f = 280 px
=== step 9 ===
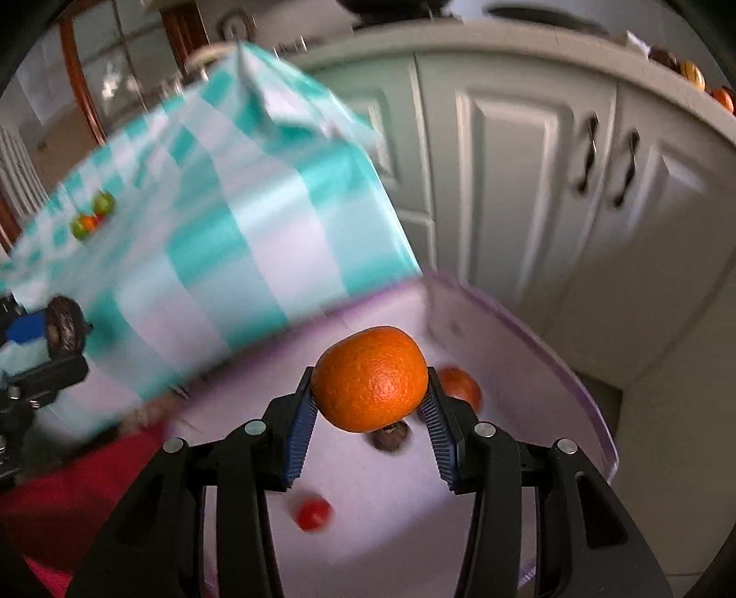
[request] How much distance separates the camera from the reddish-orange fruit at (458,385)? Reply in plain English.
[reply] In this image, the depth of the reddish-orange fruit at (458,385) is roughly 247 mm.
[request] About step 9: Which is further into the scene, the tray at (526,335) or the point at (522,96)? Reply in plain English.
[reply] Of the tray at (526,335) and the point at (522,96), the more remote from the camera is the point at (522,96).
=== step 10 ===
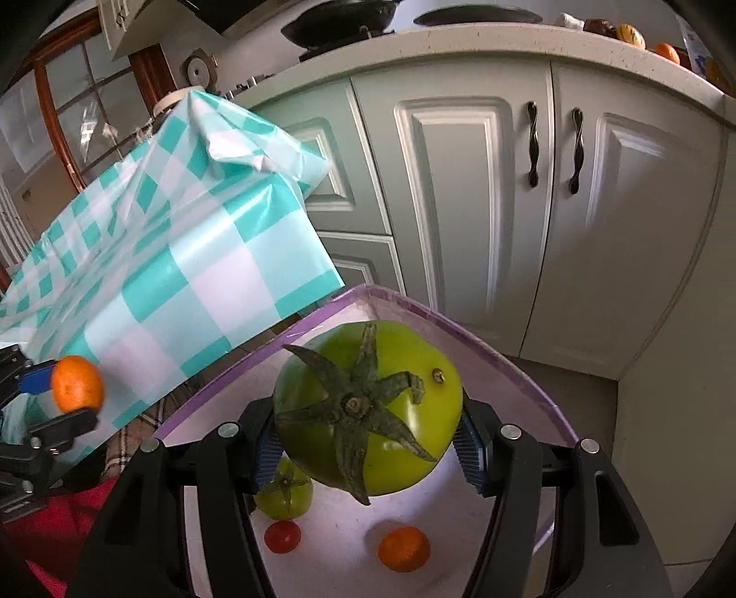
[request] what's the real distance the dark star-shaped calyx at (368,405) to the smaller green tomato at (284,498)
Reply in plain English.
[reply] In the real scene, the dark star-shaped calyx at (368,405) and the smaller green tomato at (284,498) are separated by 225 mm, point to point.
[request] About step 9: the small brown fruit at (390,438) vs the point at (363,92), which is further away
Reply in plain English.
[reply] Depth comparison of the small brown fruit at (390,438) and the point at (363,92): the farther is the point at (363,92).
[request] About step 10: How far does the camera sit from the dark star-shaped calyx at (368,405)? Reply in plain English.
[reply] The camera is separated from the dark star-shaped calyx at (368,405) by 66 mm.
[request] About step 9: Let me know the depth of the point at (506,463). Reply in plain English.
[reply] Seen from the camera, the point at (506,463) lies at a depth of 62 mm.
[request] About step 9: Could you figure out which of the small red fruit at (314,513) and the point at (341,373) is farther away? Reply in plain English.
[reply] As for the small red fruit at (314,513) and the point at (341,373), the farther away is the small red fruit at (314,513).
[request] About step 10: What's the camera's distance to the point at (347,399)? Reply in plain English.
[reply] Looking through the camera, the point at (347,399) is about 68 mm away.
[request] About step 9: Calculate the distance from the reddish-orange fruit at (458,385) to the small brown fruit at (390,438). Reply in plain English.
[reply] The real-world distance between the reddish-orange fruit at (458,385) and the small brown fruit at (390,438) is approximately 84 mm.
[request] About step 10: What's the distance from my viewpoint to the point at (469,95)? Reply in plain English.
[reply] The point at (469,95) is at a depth of 284 mm.
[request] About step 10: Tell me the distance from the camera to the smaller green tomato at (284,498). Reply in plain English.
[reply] The camera is separated from the smaller green tomato at (284,498) by 209 mm.
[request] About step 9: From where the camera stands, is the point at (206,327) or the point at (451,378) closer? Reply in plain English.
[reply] In the comparison between the point at (206,327) and the point at (451,378), the closer to the camera is the point at (206,327).
